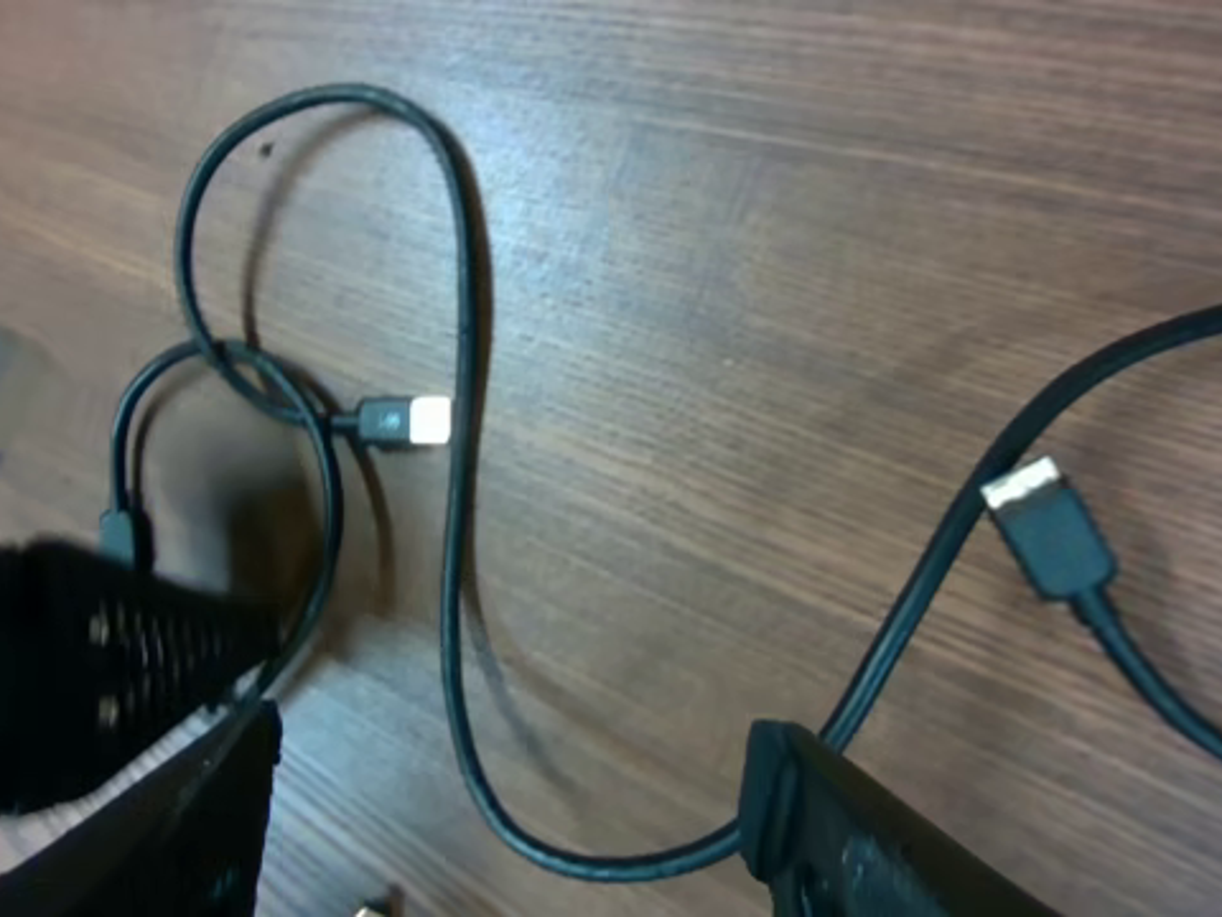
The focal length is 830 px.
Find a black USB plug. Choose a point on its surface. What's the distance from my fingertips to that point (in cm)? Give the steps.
Where the fingertips would meet: at (517, 760), depth ≈ 9.5 cm
Black USB plug: at (1032, 500), depth ≈ 15.5 cm
Ahead = object depth - fingertip depth = 15.5 - 9.5 = 6.0 cm
Right of the fingertips ≈ 9.7 cm
Down from the fingertips ≈ -2.7 cm
Total distance = √(ahead² + right² + down²) = √(6.0² + 9.7² + (-2.7)²) = 11.7 cm
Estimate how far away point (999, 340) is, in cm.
18.6
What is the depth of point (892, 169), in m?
0.195
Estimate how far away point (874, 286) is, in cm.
19.8
